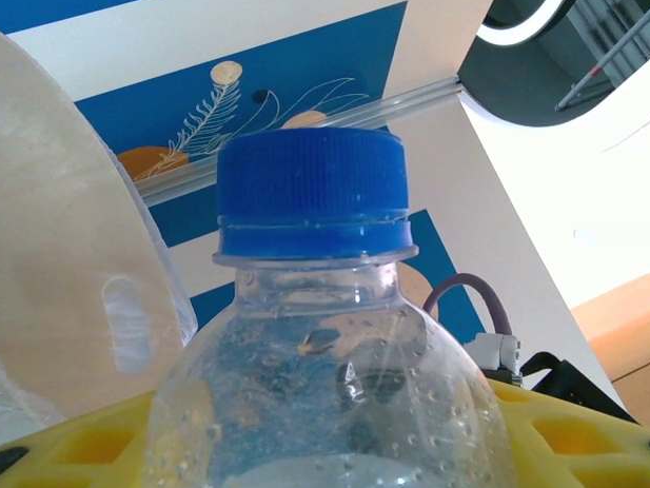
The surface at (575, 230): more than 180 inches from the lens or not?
Nope
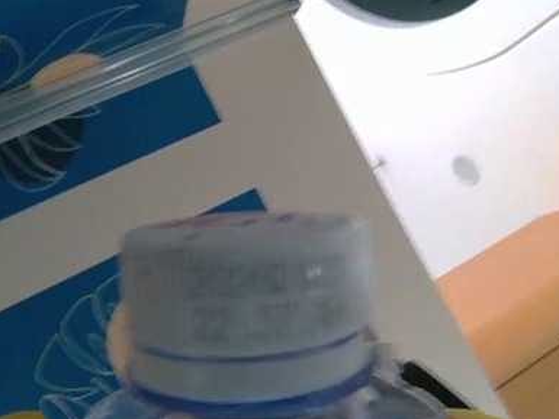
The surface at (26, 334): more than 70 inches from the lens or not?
Nope
